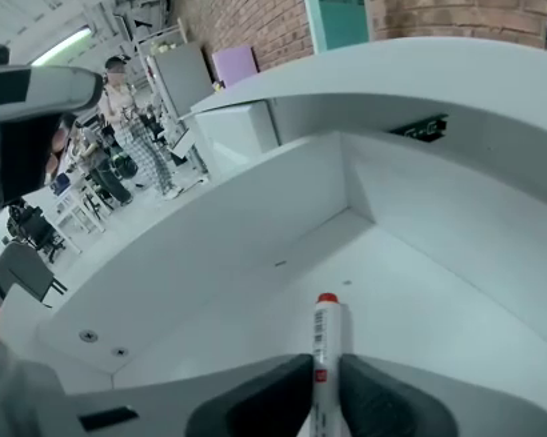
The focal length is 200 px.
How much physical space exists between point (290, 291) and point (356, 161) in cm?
11.2

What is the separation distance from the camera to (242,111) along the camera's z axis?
162mm

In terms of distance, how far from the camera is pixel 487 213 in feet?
0.223

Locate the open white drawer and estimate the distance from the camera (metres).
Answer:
(462, 308), 0.080 metres

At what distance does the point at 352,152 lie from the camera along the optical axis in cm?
14.9

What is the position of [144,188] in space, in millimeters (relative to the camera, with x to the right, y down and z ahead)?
(-1916, -481, 2958)

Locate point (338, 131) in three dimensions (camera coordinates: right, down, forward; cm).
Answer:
(4.8, -7.1, 15.1)

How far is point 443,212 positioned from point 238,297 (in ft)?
0.506

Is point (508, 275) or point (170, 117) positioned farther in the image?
point (170, 117)

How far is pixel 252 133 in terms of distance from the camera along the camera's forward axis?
0.170 m

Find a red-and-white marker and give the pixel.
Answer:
(324, 403)

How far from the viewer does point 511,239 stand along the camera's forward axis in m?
0.057

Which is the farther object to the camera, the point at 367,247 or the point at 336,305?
the point at 367,247

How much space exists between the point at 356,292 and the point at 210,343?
108 mm

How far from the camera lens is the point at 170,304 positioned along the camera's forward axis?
0.456 ft

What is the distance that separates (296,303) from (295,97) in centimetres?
14.9

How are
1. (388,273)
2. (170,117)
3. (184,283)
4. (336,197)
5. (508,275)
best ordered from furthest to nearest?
1. (170,117)
2. (336,197)
3. (184,283)
4. (388,273)
5. (508,275)

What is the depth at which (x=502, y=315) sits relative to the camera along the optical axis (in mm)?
63

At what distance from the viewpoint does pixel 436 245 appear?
0.349 ft
